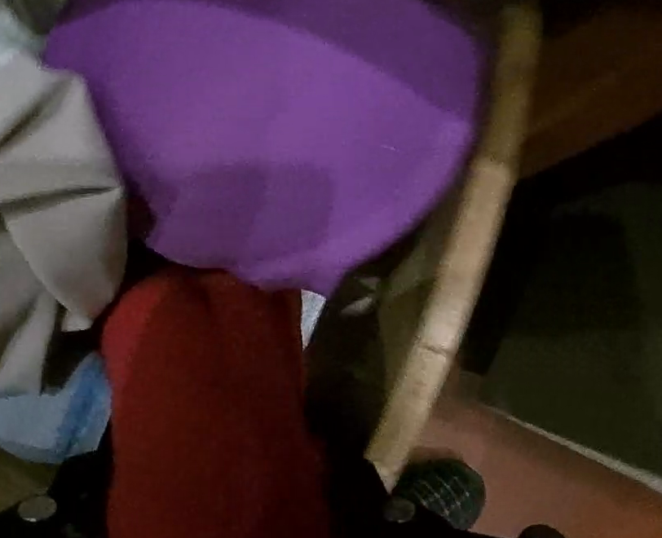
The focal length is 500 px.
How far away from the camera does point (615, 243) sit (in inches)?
10.74

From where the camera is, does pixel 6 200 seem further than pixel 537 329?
No

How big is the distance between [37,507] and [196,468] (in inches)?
1.22

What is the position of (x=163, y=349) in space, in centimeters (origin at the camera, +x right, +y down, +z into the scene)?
(-3.6, 1.8, 10.4)

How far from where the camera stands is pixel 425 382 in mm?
136

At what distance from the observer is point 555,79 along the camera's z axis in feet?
0.488

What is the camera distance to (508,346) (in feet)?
1.225

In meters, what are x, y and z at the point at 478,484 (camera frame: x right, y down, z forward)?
(0.141, 0.189, 0.410)

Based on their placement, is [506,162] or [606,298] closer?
[506,162]

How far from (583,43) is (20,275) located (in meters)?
0.180

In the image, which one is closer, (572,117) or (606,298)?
(572,117)

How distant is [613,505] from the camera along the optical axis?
1.512 feet

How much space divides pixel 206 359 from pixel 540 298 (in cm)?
30.7

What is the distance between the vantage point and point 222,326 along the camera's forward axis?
11.2cm

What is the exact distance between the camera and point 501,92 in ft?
0.455

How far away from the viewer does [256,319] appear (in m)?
0.116

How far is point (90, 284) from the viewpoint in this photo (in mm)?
117

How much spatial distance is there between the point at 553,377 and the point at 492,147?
0.210 meters

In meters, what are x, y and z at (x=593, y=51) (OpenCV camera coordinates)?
(0.083, -0.064, 0.127)

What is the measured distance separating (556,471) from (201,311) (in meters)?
0.474

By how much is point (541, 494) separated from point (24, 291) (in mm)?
501

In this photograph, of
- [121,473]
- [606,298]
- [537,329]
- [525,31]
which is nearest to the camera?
[121,473]

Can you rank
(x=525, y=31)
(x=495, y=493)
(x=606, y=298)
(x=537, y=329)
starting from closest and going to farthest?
(x=525, y=31) < (x=606, y=298) < (x=537, y=329) < (x=495, y=493)
